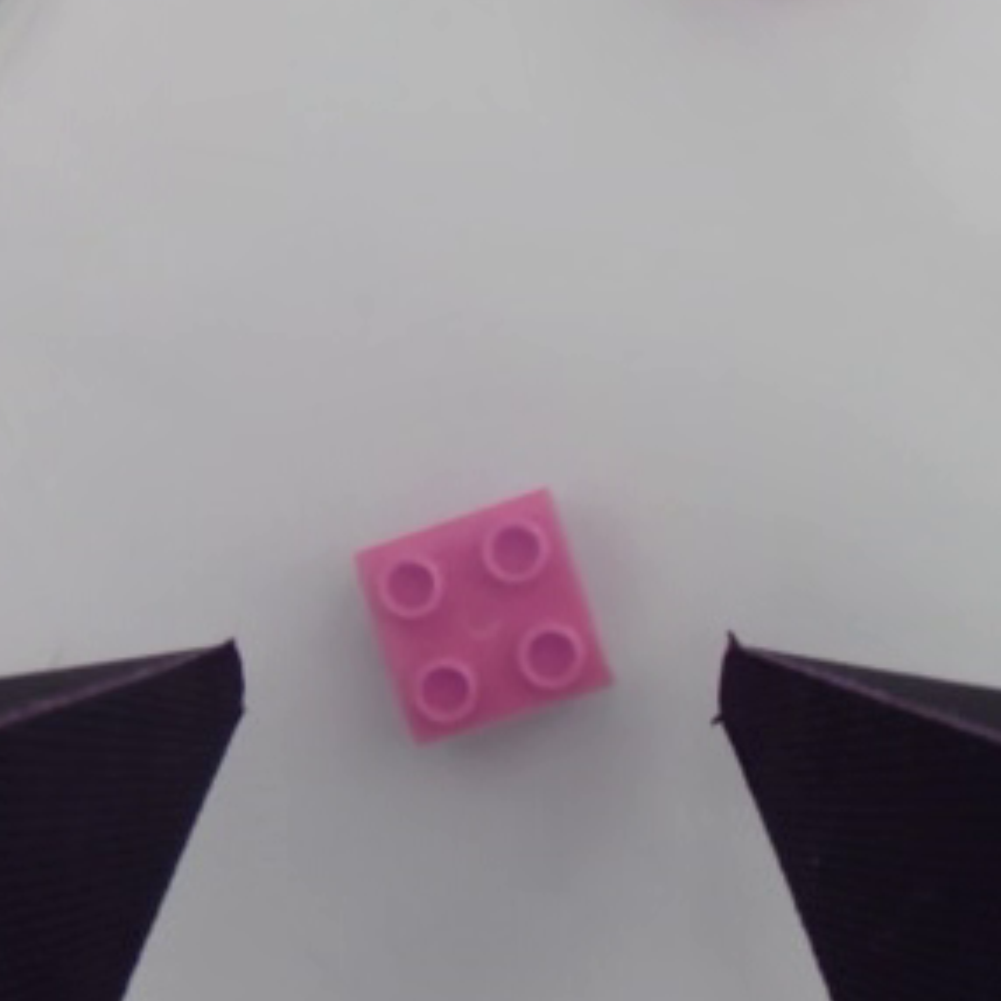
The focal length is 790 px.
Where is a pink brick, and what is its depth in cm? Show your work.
Pixel: (477, 600)
Edges: (382, 652), (577, 587)
Size in the image = √((577 - 382)² + (652 - 587)²) = 206 px
Physical size ≈ 3.1 cm
Depth = focal length · physical size / size in the image = 790 · 3.1 / 206 = 11.9 cm
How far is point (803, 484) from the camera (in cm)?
13.1
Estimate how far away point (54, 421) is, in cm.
14.7
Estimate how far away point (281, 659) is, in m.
0.135
